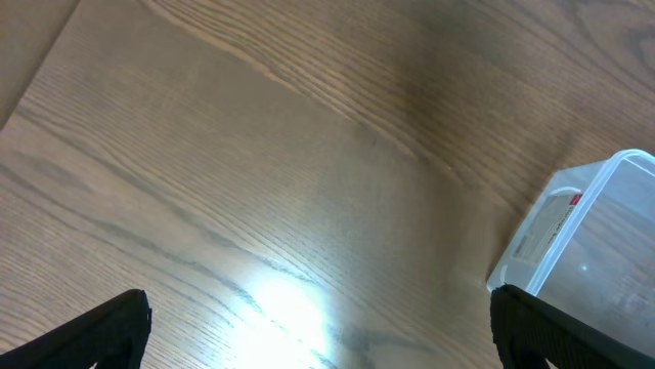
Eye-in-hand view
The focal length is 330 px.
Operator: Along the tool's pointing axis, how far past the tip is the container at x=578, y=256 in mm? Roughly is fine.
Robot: ~232 mm
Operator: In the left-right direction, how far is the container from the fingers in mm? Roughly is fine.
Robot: 286 mm to the right
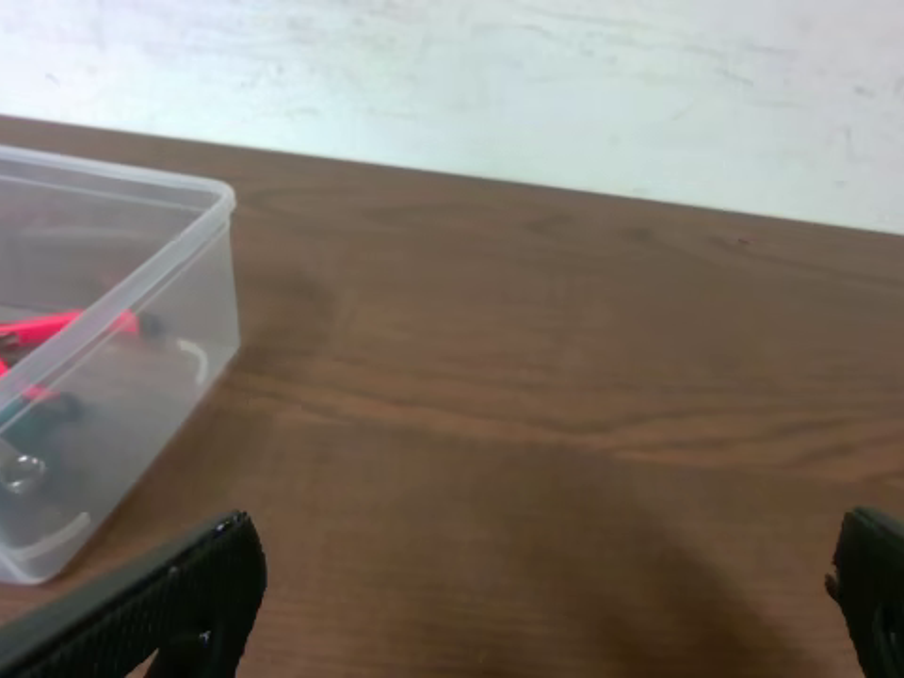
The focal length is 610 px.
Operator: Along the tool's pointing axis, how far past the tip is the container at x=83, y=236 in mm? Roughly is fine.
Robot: ~255 mm
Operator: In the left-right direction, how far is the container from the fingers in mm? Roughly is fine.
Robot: 253 mm to the left
